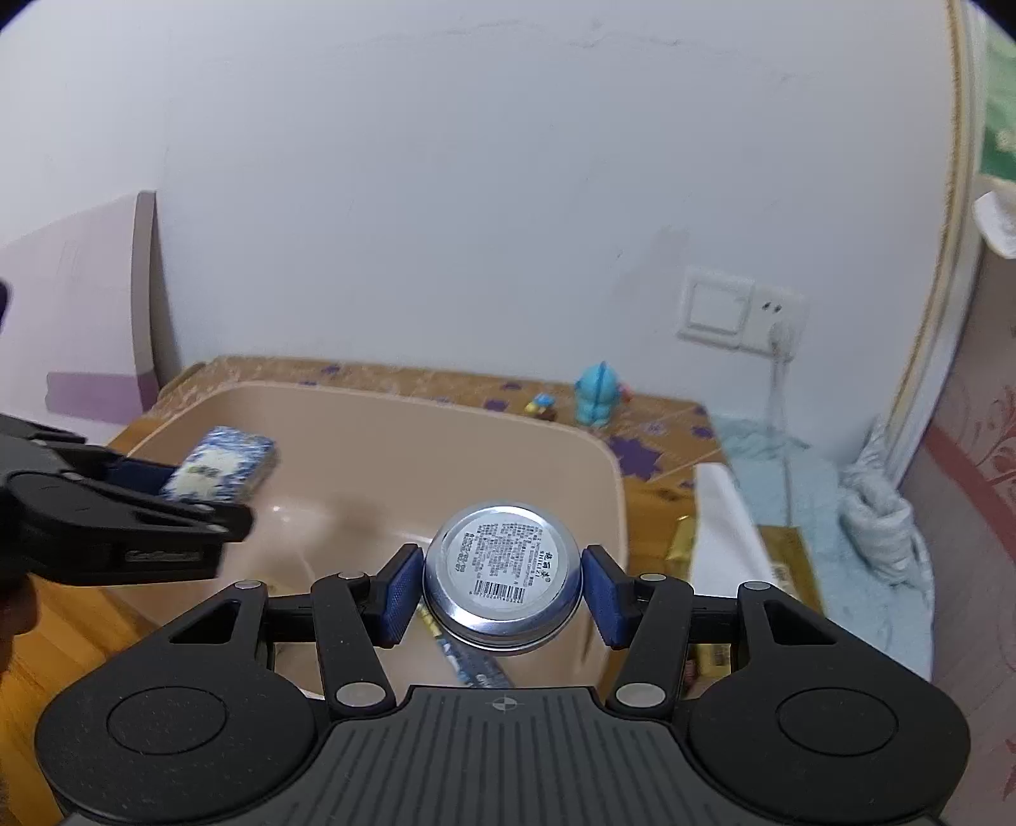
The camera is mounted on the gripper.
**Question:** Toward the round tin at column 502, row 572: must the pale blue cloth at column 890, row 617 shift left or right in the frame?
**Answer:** left

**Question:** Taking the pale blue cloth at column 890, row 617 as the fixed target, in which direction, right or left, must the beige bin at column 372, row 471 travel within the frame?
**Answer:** right

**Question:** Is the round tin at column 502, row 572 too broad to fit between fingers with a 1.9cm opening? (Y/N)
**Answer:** Y.

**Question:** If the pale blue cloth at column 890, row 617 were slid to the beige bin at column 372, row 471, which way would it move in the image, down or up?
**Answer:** up

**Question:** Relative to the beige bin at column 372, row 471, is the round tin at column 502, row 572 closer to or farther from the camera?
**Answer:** closer

